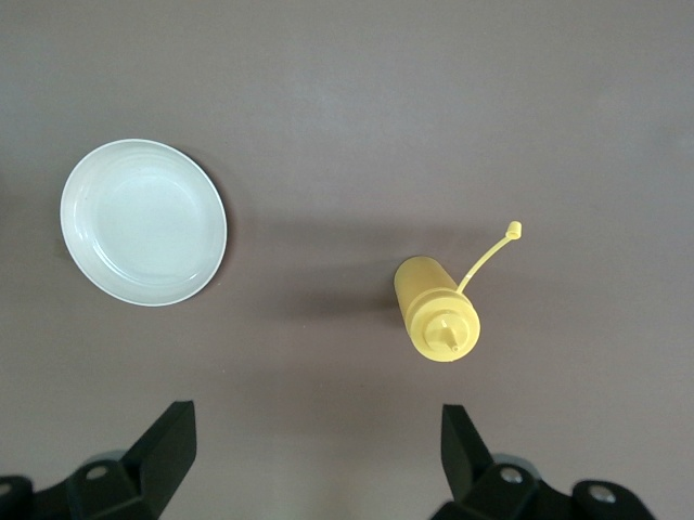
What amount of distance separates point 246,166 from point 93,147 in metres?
0.185

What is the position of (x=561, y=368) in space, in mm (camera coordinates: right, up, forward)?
(278, -141, 548)

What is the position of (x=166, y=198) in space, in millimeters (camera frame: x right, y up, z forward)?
(-220, 76, 502)

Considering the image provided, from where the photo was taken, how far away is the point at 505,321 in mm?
535

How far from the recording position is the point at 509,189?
0.497 metres

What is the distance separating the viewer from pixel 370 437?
577 millimetres

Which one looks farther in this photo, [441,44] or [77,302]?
[77,302]

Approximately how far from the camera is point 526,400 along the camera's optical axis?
559 mm

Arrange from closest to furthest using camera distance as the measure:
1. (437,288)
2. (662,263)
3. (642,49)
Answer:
(437,288), (642,49), (662,263)

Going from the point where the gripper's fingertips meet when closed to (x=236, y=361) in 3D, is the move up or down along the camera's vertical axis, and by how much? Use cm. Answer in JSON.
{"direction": "down", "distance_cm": 7.2}

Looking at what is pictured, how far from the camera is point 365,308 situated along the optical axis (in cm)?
53.4

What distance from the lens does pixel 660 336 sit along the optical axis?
535 mm

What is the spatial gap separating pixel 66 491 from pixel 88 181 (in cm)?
47.8

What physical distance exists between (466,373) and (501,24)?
0.420 m

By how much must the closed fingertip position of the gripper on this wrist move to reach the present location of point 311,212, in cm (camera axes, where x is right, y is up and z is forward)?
(-3.5, 11.9, 34.4)

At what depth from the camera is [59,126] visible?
0.492 m

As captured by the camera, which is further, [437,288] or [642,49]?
[642,49]

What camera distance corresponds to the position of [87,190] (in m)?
0.491

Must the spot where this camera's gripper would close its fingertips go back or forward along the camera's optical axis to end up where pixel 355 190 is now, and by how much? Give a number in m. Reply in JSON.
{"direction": "forward", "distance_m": 0.337}

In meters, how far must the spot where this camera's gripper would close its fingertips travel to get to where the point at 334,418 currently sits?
0.437

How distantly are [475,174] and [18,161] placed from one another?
1.799ft

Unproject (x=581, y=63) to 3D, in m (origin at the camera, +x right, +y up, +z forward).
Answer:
(0.259, 0.222, 0.464)

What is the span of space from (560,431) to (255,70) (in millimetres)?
606

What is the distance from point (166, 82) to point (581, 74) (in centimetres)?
47.1

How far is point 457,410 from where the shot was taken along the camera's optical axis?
140mm

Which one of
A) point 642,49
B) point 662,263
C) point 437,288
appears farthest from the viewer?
point 662,263
